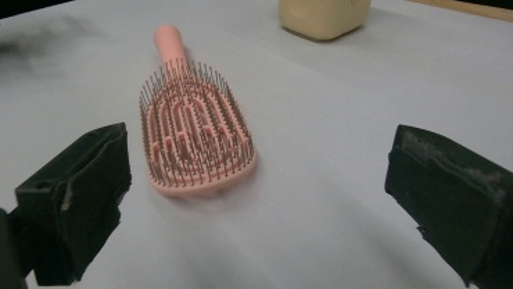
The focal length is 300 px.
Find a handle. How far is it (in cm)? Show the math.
Pixel: (167, 35)
Edges: (158, 52), (182, 44)
Apparent size = sqrt((182 - 158)^2 + (52 - 44)^2) = 25 px
True size: about 2.4 cm
Distance = focal length * true size / apparent size = 300 * 2.4 / 25 = 28.8 cm
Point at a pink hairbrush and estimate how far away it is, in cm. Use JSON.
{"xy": [201, 156], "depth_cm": 18.2}
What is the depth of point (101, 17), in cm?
46.0
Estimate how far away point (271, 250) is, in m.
0.15
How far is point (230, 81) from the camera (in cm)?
28.3
